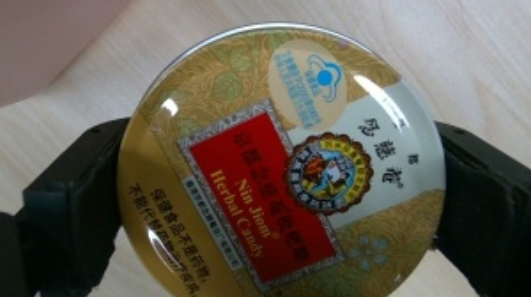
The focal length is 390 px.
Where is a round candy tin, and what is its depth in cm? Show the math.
Pixel: (282, 170)
Opposite edges: (119, 175), (443, 175)
Size in the image = 443 − 119 = 324 px
Real size ≈ 6.1 cm
Distance = focal length × real size / size in the image = 390 × 6.1 / 324 = 7.3 cm
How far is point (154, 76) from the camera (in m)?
0.195
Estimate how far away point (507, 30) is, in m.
0.185
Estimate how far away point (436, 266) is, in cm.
21.0
